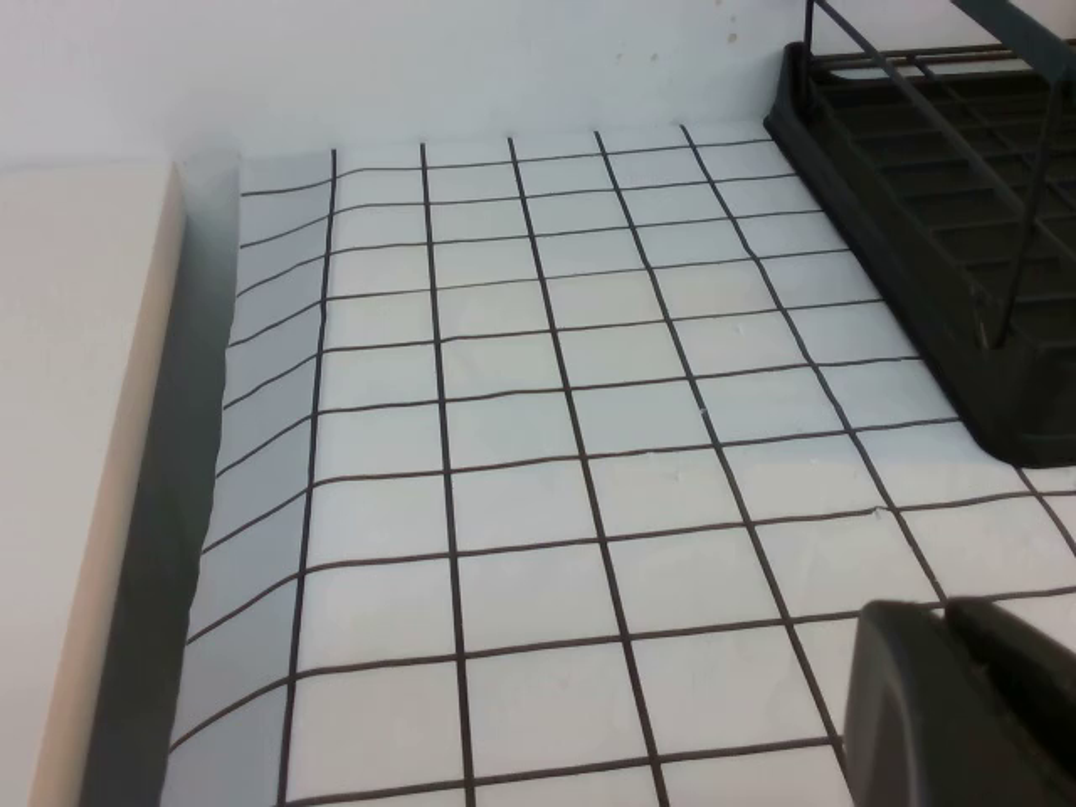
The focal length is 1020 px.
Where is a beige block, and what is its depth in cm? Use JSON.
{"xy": [68, 473], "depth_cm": 36.2}
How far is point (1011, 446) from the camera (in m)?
0.360
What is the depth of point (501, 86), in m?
0.540
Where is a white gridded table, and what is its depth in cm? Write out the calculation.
Position in the image: (506, 437)
Opposite edges: (219, 464), (1004, 464)
Apparent span = 1004 - 219 = 785 px
Physical span: about 28.0 cm
Distance = focal length * physical span / apparent span = 1020 * 28.0 / 785 = 36.4 cm
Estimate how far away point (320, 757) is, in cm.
27.7
